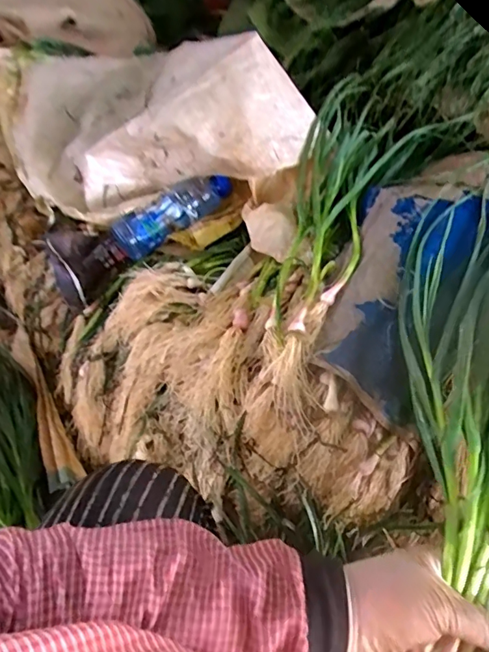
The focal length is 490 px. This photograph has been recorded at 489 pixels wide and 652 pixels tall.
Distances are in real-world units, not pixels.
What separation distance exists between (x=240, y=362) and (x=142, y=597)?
33.3 cm

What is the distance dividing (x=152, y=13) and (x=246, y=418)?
122.6 centimetres

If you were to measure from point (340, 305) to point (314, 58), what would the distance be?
2.109 feet

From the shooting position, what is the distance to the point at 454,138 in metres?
0.86

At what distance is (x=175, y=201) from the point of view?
82.7 cm

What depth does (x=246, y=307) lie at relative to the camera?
2.101 ft

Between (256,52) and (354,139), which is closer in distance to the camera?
(256,52)

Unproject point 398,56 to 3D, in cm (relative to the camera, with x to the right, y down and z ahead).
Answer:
(26.8, -46.7, 85.3)

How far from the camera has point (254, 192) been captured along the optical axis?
767 mm

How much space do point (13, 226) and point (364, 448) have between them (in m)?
0.92

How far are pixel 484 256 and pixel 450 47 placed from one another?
442 millimetres

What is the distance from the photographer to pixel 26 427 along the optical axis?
0.98m

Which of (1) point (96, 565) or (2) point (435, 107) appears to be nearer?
(1) point (96, 565)

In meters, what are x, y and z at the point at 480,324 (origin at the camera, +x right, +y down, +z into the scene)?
(0.238, -0.002, 0.495)

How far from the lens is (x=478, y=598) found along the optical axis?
329 mm

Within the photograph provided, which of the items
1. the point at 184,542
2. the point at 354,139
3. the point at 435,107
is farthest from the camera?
the point at 435,107

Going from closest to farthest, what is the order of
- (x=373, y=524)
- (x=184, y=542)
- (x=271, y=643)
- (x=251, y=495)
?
1. (x=271, y=643)
2. (x=184, y=542)
3. (x=373, y=524)
4. (x=251, y=495)

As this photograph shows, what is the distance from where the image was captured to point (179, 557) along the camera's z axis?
0.33 meters

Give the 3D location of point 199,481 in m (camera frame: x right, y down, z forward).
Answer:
(-0.060, 0.205, 0.649)

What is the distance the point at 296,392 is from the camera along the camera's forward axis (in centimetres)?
52.2

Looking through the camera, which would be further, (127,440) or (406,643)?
(127,440)

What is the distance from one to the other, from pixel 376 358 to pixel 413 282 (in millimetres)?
100

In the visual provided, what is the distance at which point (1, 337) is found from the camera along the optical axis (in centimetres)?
121.4
